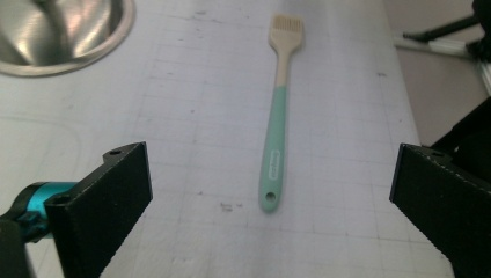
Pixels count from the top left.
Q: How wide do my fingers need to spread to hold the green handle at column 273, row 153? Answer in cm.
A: 1.6 cm
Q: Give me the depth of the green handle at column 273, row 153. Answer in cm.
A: 19.9 cm
